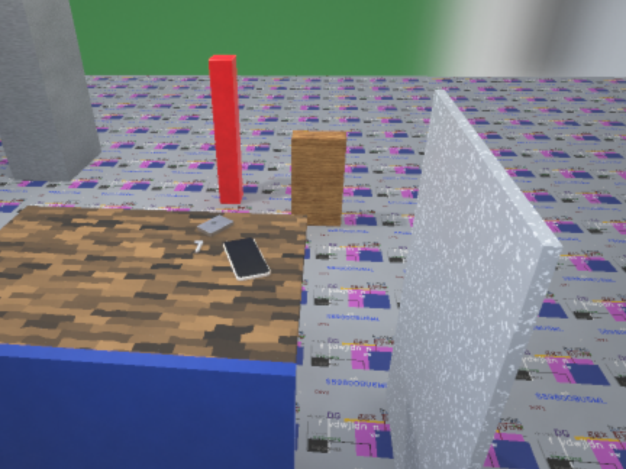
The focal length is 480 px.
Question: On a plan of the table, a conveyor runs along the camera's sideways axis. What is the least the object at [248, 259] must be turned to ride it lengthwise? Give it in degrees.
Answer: about 69 deg

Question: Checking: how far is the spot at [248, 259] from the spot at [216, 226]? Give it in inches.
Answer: about 6.5 inches

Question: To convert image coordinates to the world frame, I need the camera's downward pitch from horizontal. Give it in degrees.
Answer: about 31 deg

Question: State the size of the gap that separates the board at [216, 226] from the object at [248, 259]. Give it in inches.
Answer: about 1.9 inches

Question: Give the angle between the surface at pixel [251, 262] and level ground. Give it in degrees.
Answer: about 0 deg

